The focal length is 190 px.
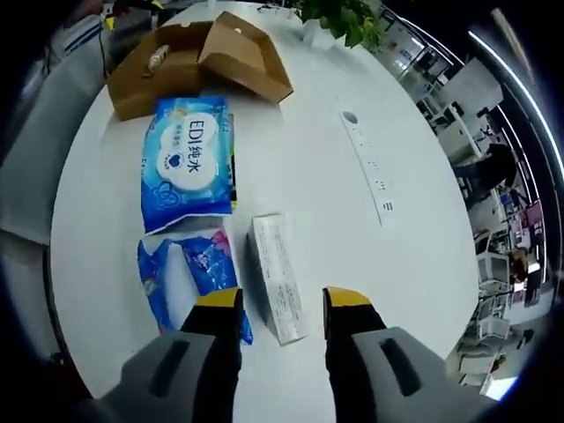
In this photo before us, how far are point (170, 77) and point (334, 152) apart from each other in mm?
290

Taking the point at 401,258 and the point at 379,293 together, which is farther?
the point at 401,258

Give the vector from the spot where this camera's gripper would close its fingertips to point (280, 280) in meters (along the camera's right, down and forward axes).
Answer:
(-0.013, 0.005, 0.019)

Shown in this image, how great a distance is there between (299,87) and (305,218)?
0.979 feet

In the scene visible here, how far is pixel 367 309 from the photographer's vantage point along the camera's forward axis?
0.251 feet

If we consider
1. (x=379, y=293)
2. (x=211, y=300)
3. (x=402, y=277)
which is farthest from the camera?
(x=402, y=277)

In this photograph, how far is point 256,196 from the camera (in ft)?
0.764

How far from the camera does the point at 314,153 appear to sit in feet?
0.936

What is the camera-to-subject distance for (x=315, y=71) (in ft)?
1.330

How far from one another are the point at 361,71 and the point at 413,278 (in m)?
0.719

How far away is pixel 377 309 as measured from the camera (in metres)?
0.226

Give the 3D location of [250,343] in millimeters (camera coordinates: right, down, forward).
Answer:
(-31, 133, 146)

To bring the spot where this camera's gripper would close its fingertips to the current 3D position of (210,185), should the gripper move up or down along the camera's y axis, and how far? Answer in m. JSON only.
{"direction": "up", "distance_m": 0.079}

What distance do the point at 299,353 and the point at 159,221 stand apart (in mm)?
221

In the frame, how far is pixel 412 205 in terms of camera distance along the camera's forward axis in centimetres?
32.8

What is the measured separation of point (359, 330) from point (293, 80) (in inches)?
17.79

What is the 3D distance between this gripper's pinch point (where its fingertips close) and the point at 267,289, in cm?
2.9

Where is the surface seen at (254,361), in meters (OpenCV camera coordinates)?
(-0.033, 0.179, 0.160)

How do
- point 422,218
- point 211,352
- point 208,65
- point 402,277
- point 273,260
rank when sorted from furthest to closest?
point 422,218, point 402,277, point 208,65, point 273,260, point 211,352

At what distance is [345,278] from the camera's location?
22.9 centimetres

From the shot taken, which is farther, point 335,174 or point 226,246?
point 335,174

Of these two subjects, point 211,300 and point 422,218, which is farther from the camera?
point 422,218

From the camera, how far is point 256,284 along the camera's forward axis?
19.6cm

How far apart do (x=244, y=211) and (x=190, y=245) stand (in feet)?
0.295

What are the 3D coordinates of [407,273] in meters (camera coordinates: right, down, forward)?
(0.225, 0.118, 0.265)

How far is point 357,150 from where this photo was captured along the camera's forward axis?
32.3cm

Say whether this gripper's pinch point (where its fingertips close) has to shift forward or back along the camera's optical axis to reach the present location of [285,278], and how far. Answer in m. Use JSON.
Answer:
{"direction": "forward", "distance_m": 0.021}
